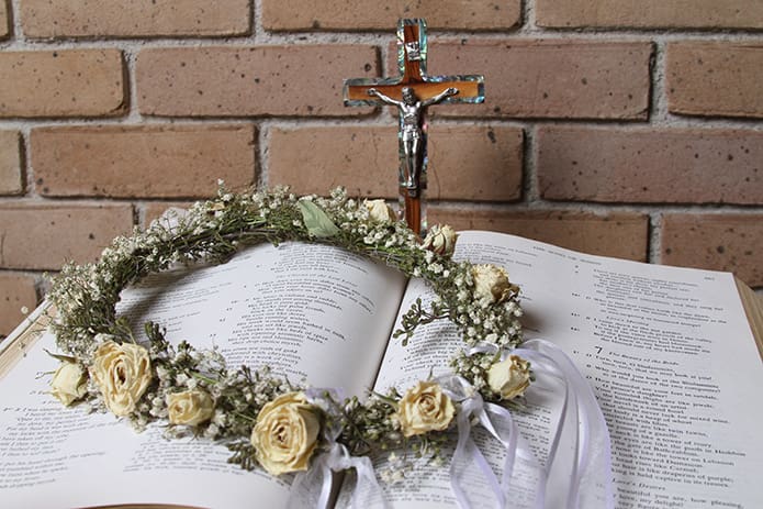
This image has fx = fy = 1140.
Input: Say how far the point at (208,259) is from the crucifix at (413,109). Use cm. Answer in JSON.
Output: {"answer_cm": 16.7}
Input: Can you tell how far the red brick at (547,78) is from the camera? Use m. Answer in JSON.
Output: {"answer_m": 0.850}
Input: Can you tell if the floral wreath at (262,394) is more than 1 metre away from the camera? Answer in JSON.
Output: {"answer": false}
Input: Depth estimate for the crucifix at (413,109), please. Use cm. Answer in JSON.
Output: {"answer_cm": 75.3}
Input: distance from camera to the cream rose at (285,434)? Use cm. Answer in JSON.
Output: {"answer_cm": 57.3}
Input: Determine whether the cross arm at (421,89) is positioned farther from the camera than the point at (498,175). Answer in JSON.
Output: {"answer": false}
